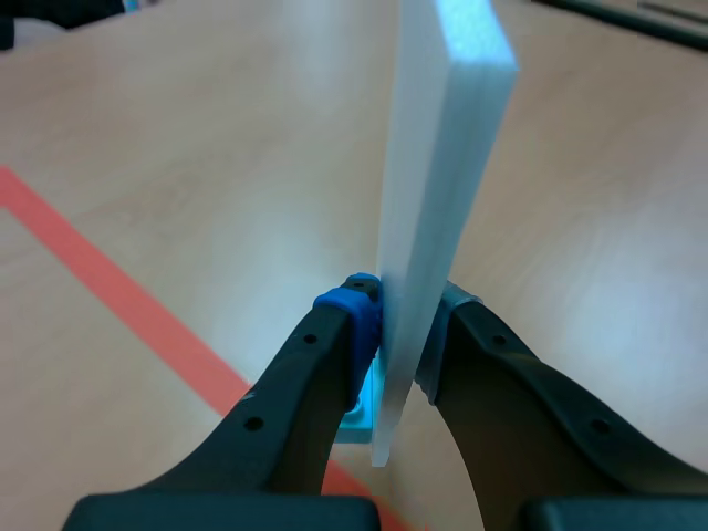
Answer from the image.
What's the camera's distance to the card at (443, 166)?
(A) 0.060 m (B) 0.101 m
A
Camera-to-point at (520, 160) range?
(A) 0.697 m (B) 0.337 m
B
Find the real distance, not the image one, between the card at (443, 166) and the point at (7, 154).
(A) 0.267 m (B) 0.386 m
B
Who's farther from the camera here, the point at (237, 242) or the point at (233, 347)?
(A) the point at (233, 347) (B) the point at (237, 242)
B
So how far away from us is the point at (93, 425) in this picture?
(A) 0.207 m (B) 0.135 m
A
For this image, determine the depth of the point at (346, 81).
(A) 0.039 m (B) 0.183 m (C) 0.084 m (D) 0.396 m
D
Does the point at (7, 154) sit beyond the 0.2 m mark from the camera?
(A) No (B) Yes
B
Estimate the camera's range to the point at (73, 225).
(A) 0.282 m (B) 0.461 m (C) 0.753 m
A
